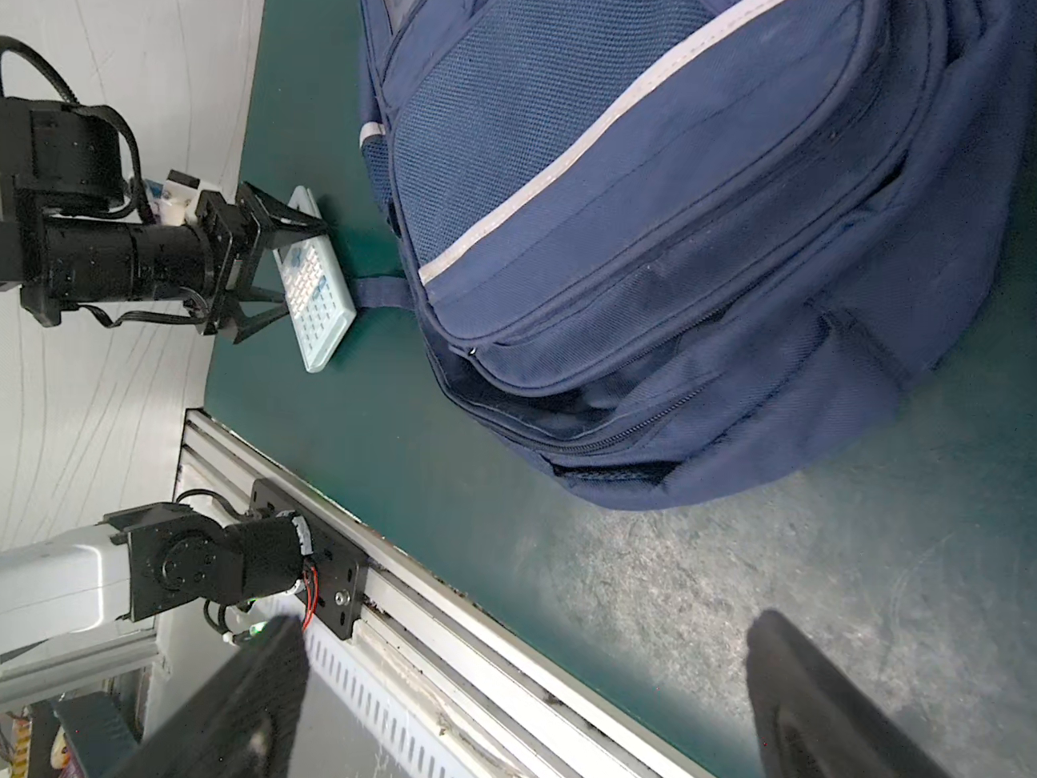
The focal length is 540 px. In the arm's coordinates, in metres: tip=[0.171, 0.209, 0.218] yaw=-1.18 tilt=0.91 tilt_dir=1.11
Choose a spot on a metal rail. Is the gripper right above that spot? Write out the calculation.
Metal rail: pixel (461, 646)
Going straight down, the gripper lands at: (799, 515)
Offset right in the picture ≈ -0.224 m
Offset up in the picture ≈ -0.101 m
Picture right, in the arm's axes = (cos(yaw), sin(yaw)) = (cos(-1.18), sin(-1.18)) = (0.381, -0.925)
Picture up, in the arm's axes = (-sin(yaw), cos(yaw)) = (0.925, 0.381)
Move = offset right · picture right + offset up · picture up = -0.224 · (0.381, -0.925) + (-0.101) · (0.925, 0.381) = (-0.179, 0.169) m
Goal = tip + move = (0.171, 0.209) + (-0.179, 0.169) = (-0.008, 0.378) m
Distance to move = √((-0.179)² + 0.169²) = 0.246 m
Lined up (within 0.02 m)? 0.246 ≥ 0.02, so no
